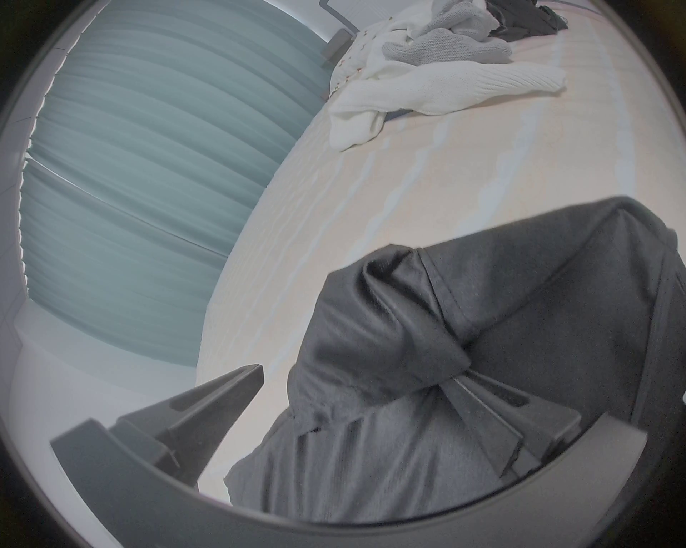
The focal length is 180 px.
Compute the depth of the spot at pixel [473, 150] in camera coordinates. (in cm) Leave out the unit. 10.6
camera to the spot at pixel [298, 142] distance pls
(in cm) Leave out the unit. 75.4
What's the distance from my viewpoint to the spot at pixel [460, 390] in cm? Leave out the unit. 6.3
